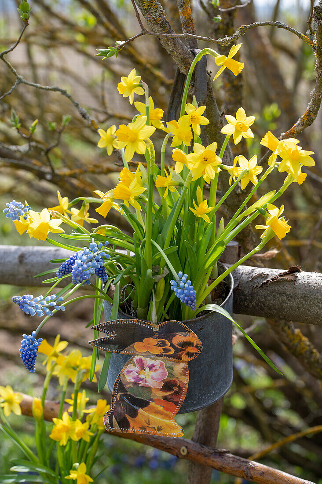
What distance separates the decorative rabbit silhouette at (148, 374) from the camera? (Unit: cm)
=> 62.3
Can you tell if the metal bucket at (207, 361) is more than 200cm away from the camera?
=> no
Tell me the distance from the viewpoint to the bunny ear at (121, 335). (Unit: cm)
=> 61.7
What's the depth of the green leaf at (248, 338) in this frame? (Unit: cm)
=> 61.1
